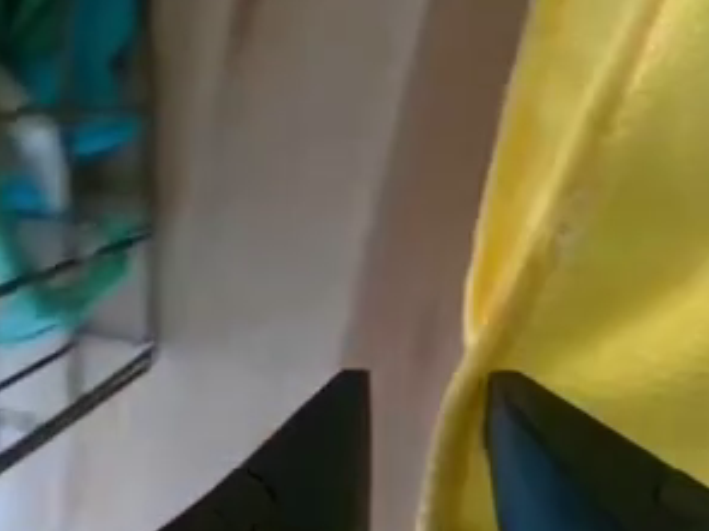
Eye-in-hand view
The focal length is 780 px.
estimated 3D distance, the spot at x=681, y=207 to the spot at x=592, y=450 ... 61 mm
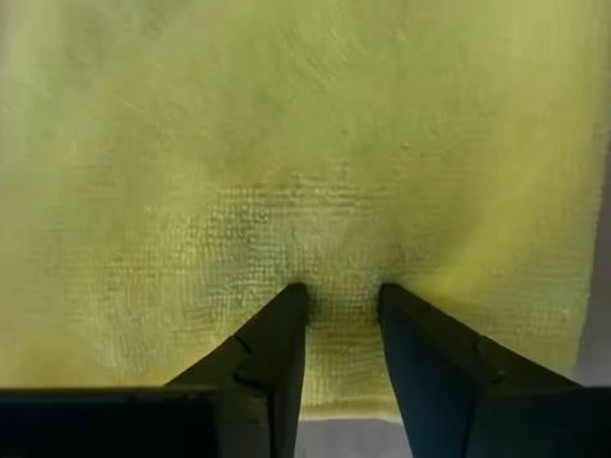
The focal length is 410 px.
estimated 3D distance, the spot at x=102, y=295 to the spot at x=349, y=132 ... 77 mm
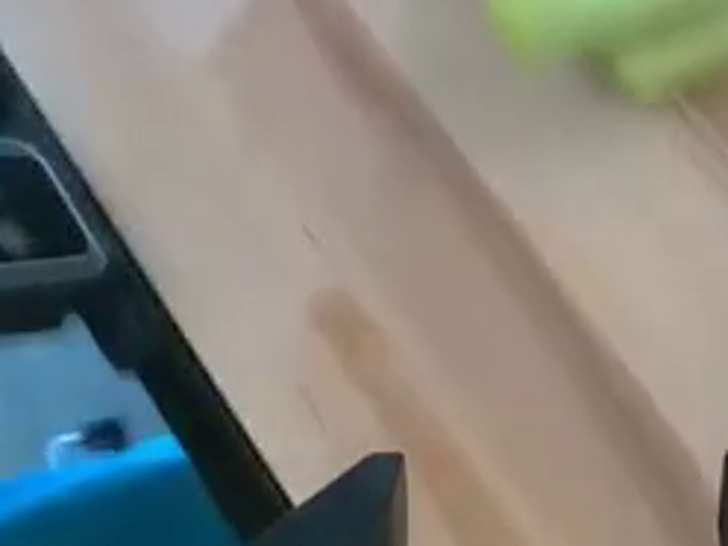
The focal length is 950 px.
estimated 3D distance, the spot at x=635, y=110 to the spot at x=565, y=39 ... 20 mm
